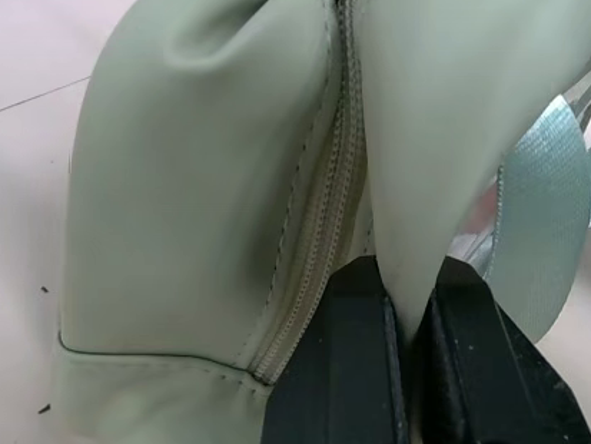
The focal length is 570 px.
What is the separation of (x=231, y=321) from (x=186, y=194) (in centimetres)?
2.9

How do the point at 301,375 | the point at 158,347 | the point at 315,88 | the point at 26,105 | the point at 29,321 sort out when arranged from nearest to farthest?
the point at 301,375, the point at 315,88, the point at 158,347, the point at 29,321, the point at 26,105

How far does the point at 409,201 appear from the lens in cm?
7.3

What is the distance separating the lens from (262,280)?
0.110 meters

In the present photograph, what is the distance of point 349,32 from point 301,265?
0.042 metres

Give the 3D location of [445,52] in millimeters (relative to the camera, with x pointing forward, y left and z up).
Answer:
(76, -20, 23)

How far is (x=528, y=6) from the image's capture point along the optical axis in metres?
0.078

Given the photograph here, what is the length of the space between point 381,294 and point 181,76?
0.048 meters

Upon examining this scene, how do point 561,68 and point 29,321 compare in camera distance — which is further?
point 29,321

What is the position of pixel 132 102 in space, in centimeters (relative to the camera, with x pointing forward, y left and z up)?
(9.5, 2.6, 2.0)

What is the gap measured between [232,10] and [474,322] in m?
0.063

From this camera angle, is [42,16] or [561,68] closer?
[561,68]

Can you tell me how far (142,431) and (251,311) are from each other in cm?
5.6

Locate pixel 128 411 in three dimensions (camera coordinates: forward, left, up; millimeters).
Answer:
(142, 42, -47)

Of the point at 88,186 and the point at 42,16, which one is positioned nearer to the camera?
the point at 88,186

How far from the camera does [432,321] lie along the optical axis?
0.222 ft

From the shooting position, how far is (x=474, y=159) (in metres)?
0.072

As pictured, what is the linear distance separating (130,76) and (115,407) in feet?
0.287

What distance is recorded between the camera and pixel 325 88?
91 mm

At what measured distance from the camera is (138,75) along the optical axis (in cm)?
9.4

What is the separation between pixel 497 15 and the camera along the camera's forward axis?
0.077m

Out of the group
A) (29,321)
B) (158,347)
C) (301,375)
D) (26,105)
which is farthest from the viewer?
(26,105)

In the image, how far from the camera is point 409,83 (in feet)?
0.252
